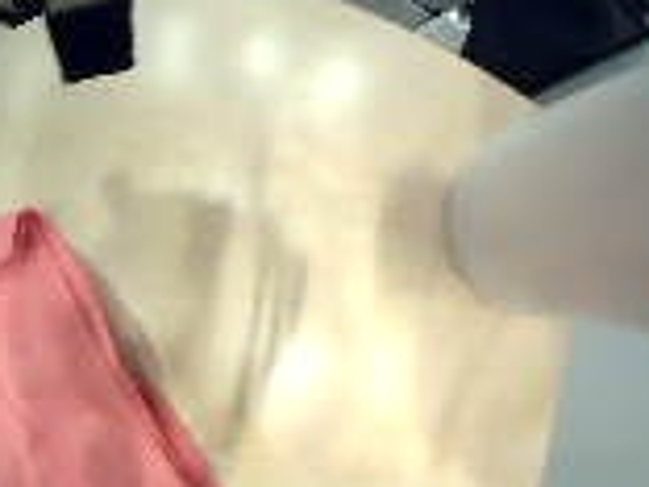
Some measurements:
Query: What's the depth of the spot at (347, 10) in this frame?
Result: 9.5 inches
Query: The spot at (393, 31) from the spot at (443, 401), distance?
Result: 12.9 inches
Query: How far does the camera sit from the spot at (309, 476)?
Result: 7.9 inches
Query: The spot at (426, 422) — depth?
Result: 8.7 inches
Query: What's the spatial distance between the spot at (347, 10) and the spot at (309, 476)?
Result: 14.7 inches
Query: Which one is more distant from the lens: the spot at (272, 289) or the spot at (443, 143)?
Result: the spot at (443, 143)
